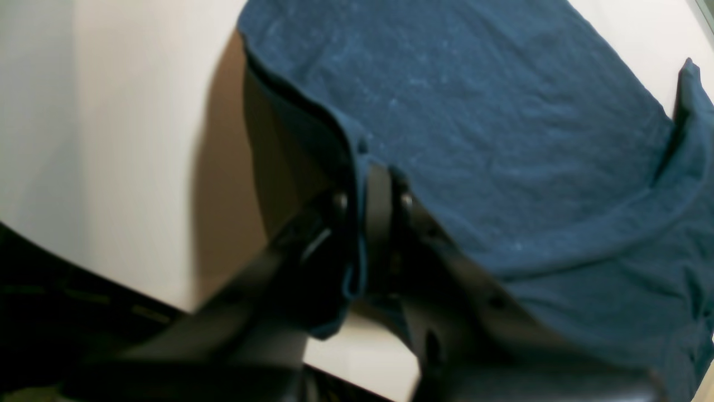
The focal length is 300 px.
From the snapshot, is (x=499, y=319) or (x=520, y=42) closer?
(x=499, y=319)

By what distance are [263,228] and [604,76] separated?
0.333 m

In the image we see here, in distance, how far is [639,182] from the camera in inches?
11.43

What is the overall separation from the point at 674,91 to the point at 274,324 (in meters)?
0.495

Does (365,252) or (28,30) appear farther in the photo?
(28,30)

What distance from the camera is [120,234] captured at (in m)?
0.158

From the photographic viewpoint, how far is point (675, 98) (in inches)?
13.41

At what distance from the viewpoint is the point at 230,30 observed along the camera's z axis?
18.4cm

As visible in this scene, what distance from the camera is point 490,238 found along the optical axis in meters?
0.223

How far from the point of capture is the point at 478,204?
0.222 metres

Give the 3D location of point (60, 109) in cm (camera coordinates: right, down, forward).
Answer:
(-15.5, -4.9, 15.3)

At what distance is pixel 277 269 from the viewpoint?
0.072 metres

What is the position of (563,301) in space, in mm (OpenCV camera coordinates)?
(160, 77, 240)

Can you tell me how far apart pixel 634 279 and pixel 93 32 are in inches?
17.05

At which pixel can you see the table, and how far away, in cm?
(112, 139), 16.0 cm

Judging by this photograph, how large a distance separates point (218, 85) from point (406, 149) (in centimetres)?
12.3

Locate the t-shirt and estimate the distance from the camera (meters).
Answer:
(474, 124), 0.226 meters

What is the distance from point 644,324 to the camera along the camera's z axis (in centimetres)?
26.8

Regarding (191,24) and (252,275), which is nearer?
(252,275)
